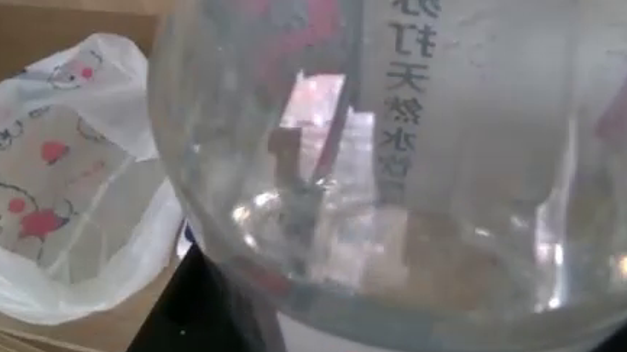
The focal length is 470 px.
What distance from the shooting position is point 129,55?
52.5 centimetres

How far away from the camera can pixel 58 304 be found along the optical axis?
42.0 centimetres

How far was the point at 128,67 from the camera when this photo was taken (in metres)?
0.53

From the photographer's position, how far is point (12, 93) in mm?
504

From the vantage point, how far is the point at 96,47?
509mm
